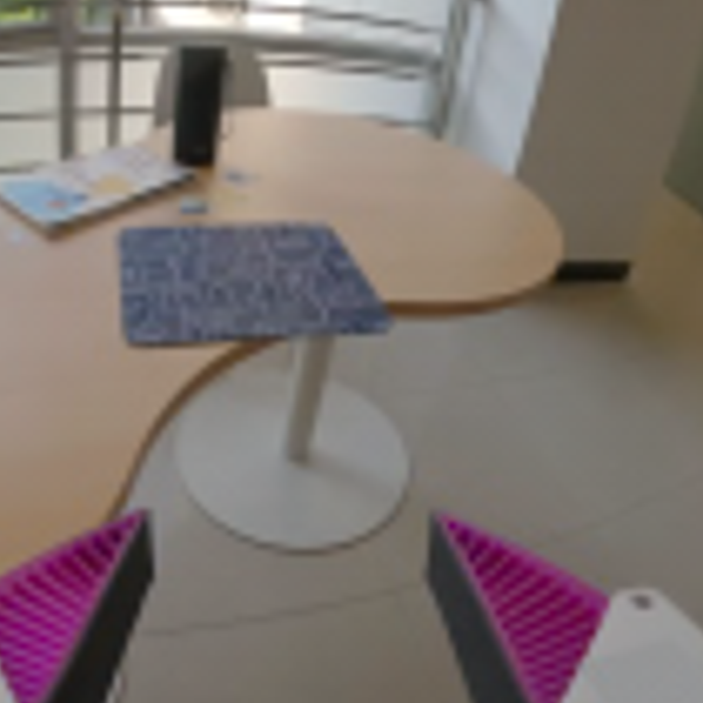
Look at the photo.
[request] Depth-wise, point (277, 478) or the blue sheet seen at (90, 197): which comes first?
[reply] The blue sheet seen at (90, 197), by the look of it.
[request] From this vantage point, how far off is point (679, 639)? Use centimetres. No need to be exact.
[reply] Roughly 8 centimetres.
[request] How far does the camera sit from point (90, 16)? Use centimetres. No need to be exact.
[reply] Point (90, 16) sits about 164 centimetres away.
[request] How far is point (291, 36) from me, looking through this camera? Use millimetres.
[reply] The camera is 2037 millimetres from point (291, 36).
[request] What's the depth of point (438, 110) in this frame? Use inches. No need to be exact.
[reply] Its depth is about 92 inches.
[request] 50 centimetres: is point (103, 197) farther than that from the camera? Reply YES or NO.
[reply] YES
